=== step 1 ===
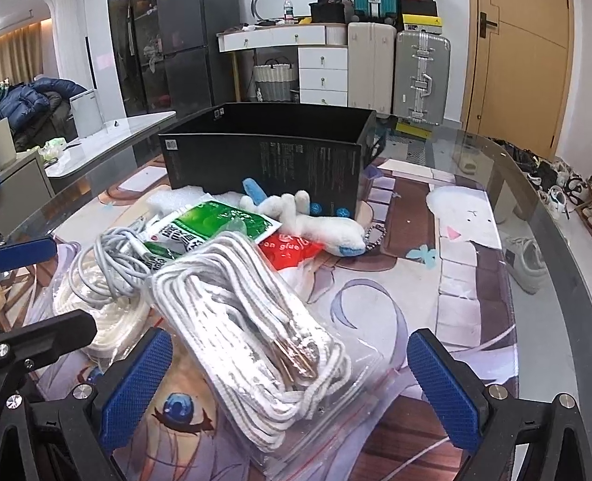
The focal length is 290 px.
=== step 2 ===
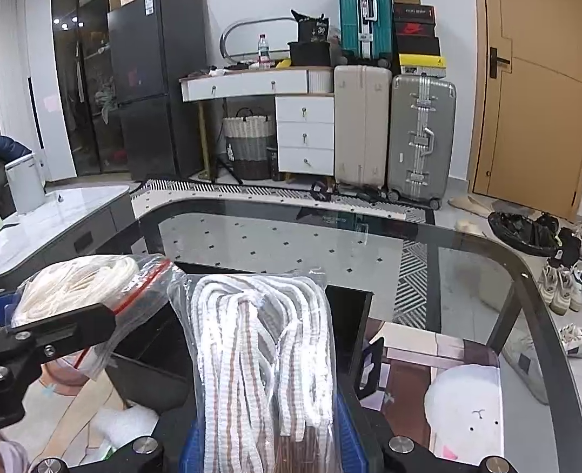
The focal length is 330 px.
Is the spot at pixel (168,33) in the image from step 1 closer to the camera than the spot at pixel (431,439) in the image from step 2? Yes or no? no
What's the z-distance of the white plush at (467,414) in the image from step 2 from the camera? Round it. 22 cm
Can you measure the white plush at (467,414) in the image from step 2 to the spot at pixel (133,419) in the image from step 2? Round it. 27 cm
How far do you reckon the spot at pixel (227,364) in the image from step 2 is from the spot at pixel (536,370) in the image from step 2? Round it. 36 cm
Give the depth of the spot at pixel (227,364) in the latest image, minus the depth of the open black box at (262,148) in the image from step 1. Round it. -11 cm
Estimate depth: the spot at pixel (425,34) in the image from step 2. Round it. 149 cm
